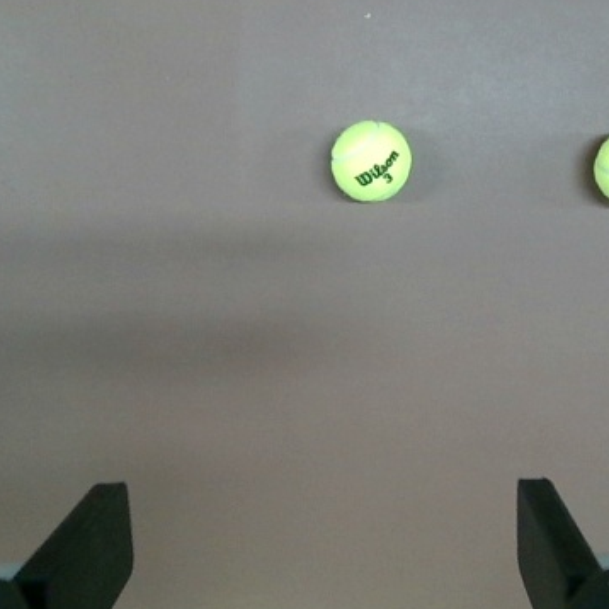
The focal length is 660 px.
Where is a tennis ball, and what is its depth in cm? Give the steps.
Location: (369, 155)
Edge pixels: (371, 121), (371, 201)
Size in the image = 201 − 121 = 80 px
Actual size ≈ 6.6 cm
Distance = focal length × actual size ÷ size in the image = 660 × 6.6 ÷ 80 = 54.5 cm
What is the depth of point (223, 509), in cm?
64.1
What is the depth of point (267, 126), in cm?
58.3
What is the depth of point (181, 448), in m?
0.629
